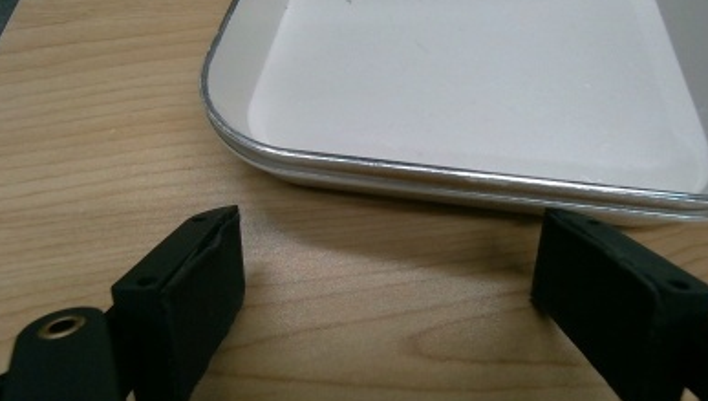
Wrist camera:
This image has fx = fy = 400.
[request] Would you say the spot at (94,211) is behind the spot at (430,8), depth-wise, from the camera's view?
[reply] No.
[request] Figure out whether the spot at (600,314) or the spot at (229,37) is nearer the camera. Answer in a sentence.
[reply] That's the spot at (600,314).
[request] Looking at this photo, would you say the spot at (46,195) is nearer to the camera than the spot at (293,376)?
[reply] No.
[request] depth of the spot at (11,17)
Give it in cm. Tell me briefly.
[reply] Roughly 15.9 centimeters from the viewpoint.
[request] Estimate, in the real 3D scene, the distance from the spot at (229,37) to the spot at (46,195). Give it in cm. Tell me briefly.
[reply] Roughly 7.3 centimeters.
